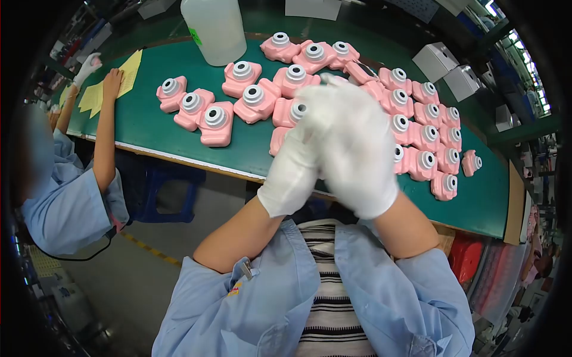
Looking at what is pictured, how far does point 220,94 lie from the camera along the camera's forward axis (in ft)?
0.970

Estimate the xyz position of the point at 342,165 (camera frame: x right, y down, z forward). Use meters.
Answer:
(0.045, -0.018, 0.149)

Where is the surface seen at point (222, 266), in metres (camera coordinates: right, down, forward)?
(-0.105, 0.125, 0.253)

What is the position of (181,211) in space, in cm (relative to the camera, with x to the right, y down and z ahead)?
(-58.5, 13.6, 86.5)

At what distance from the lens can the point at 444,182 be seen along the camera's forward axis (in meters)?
0.281

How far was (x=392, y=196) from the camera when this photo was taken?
0.177 meters

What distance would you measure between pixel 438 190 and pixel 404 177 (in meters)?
0.094

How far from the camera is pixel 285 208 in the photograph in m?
0.211

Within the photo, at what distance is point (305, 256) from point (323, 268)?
0.102ft

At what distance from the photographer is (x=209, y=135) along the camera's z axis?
0.892 feet

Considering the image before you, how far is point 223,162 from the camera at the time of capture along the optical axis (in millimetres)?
299

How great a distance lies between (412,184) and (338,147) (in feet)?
0.875

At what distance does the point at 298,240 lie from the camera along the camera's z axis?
28.9 cm

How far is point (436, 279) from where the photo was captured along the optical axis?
17.2 centimetres

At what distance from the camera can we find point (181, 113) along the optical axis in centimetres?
27.3
